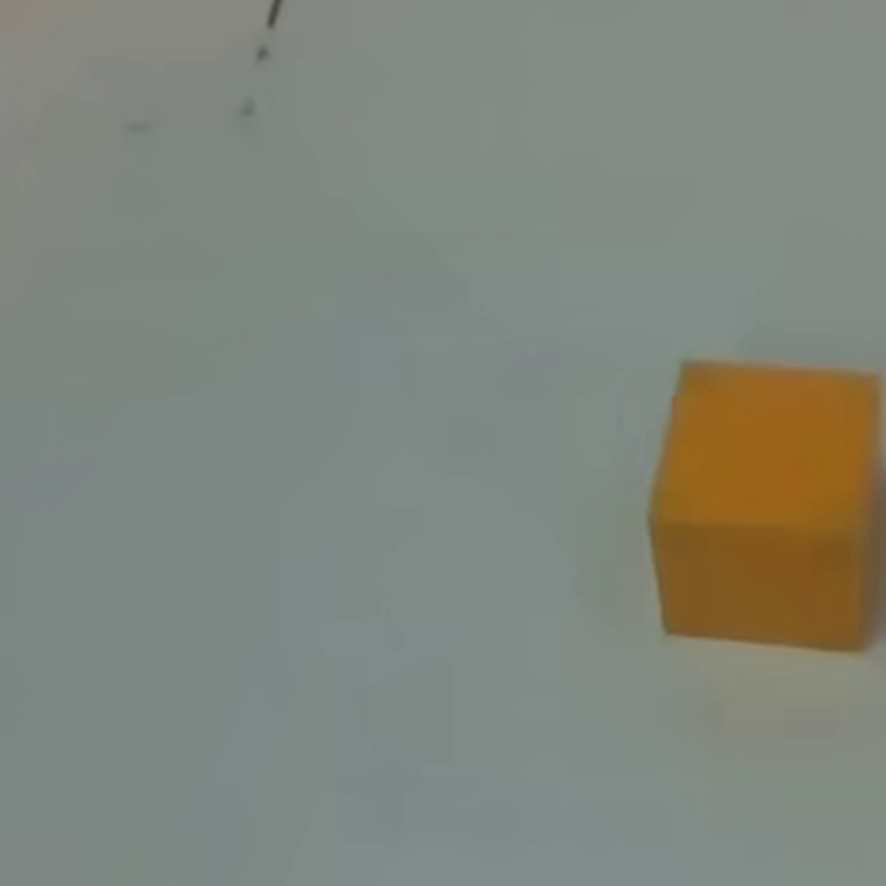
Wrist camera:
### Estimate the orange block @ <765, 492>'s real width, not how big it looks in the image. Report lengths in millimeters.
41 millimeters.

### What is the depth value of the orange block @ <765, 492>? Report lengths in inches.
15.6 inches.

